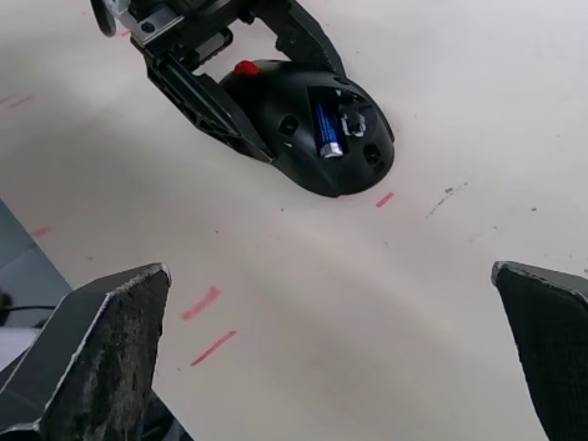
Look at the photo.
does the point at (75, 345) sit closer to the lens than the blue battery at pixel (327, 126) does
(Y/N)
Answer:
Y
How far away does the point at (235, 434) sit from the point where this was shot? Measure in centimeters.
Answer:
about 17.9 centimeters
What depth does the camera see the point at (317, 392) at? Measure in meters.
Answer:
about 0.186 meters
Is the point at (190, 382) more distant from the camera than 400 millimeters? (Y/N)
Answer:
N
